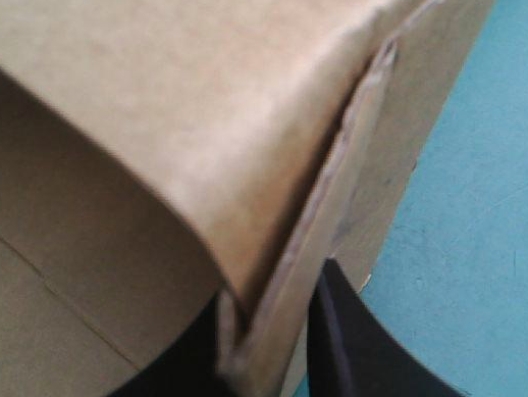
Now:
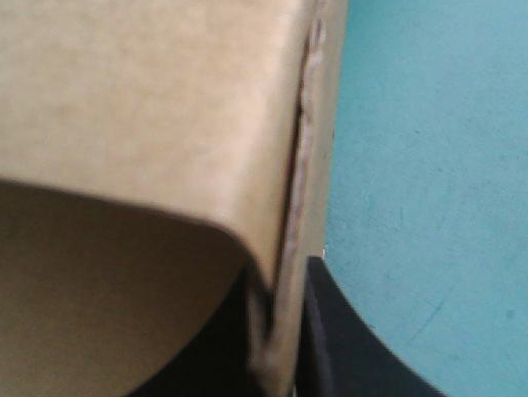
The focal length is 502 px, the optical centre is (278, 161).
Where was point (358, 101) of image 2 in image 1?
[471, 122]
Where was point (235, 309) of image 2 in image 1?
on the gripper
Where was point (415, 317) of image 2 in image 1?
[524, 392]
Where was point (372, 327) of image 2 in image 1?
[468, 393]
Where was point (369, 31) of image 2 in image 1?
[490, 48]
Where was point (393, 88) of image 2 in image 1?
[515, 113]
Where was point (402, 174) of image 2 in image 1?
[518, 212]
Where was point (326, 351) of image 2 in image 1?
on the gripper
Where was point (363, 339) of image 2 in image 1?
on the gripper
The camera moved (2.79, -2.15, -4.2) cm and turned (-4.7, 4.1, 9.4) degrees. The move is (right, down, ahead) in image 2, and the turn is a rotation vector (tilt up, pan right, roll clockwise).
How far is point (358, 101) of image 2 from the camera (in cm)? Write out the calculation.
In image 1: (471, 122)
Lens distortion: small
Without the rotation = (471, 122) rotated by (4.7, -4.1, -9.4) degrees = (421, 54)
Disparity in x = 421 − 358 = 63 px
Pixels from centre = 421 − 278 = 143 px
Depth = (focal length × move right − pixels from centre × move ahead) ÷ disparity = (502 × 2.79 − 143 × (-4.2)) ÷ 63 = (1400.58 − (-600.6)) ÷ 63 = 2001.18 ÷ 63 = 31.8 cm
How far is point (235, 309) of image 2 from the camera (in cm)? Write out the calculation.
In image 1: it moves with the camera, so can't triangulate
Depth ≈ 9.2 cm
